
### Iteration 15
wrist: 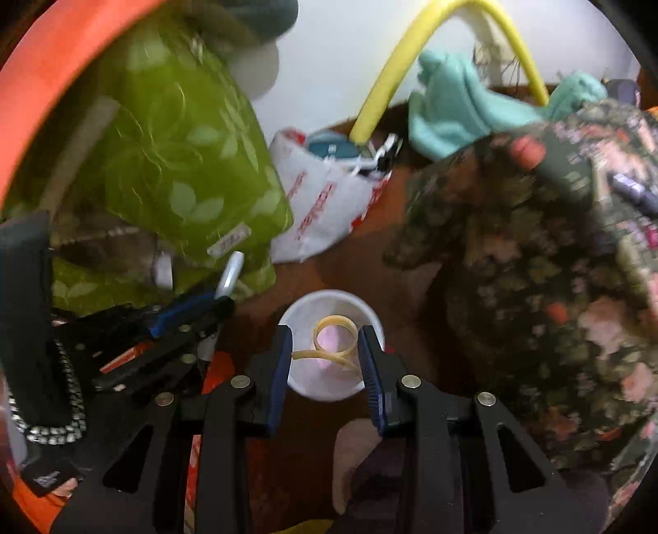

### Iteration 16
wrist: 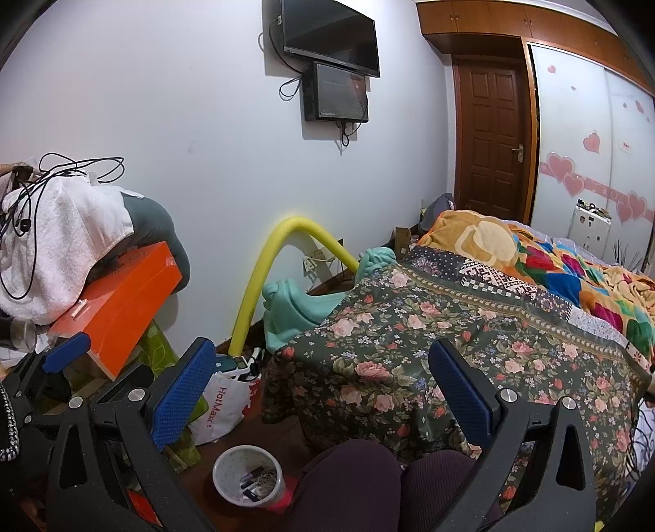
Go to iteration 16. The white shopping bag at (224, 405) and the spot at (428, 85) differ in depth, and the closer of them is the white shopping bag at (224, 405).
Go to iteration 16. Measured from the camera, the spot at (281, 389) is 54.0 centimetres away.
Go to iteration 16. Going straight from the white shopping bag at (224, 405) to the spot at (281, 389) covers 35.1 centimetres.
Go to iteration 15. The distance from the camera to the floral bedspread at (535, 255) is 15.2 centimetres.
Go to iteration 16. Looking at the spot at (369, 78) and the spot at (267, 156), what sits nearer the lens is the spot at (267, 156).
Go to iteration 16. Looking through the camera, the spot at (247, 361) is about 101.7 centimetres away.
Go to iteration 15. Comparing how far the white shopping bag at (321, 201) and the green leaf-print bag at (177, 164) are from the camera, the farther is the white shopping bag.
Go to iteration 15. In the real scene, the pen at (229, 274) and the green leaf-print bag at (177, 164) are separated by 11.1 centimetres, point to point.
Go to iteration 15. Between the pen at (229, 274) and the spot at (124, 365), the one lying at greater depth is the pen at (229, 274).
